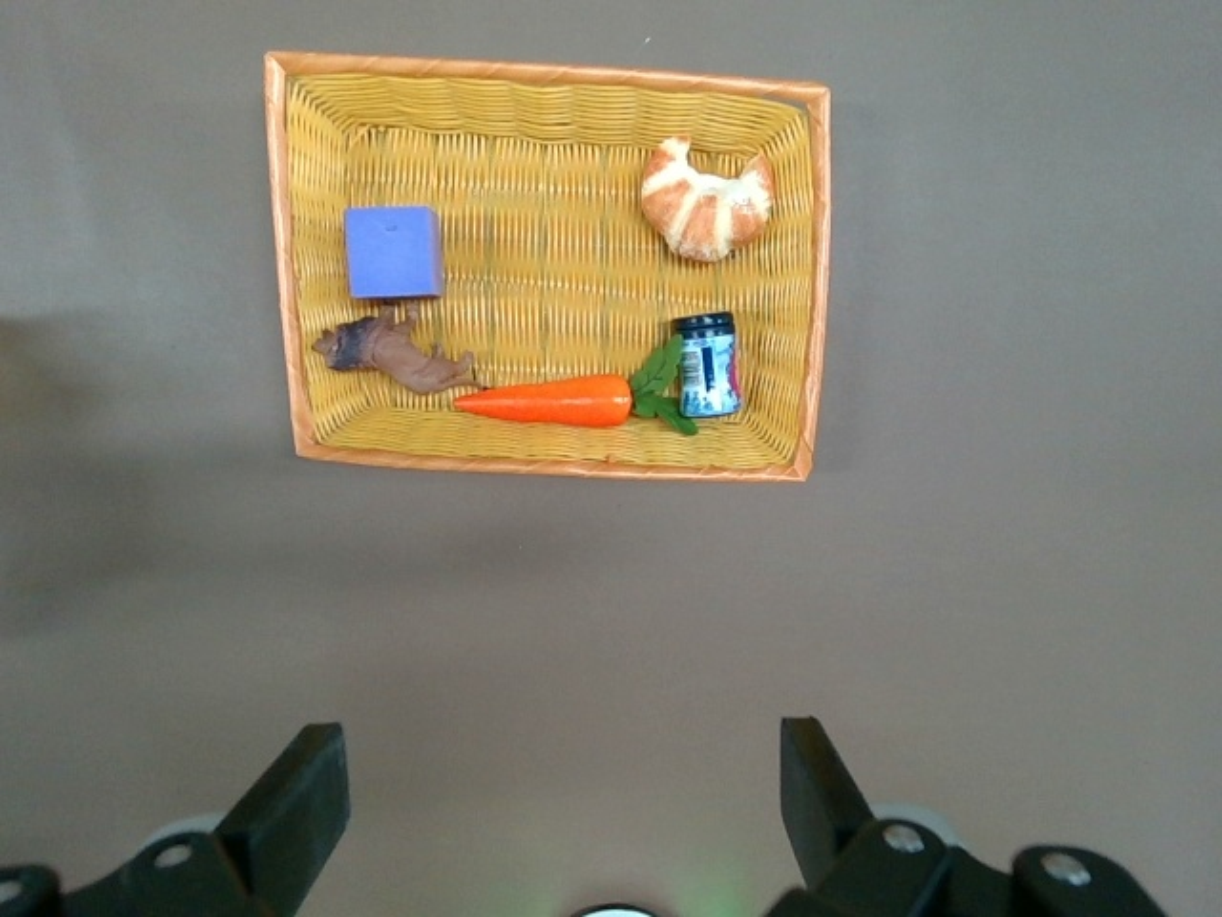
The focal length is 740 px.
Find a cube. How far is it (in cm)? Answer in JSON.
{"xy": [392, 239], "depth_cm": 52.5}
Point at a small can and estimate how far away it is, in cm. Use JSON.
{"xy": [711, 344], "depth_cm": 56.1}
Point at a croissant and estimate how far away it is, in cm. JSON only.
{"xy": [707, 214], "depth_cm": 54.1}
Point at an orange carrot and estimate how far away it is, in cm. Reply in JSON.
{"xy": [587, 400], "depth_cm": 58.0}
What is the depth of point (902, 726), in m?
0.68
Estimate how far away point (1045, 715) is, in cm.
68.2
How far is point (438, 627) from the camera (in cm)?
64.9
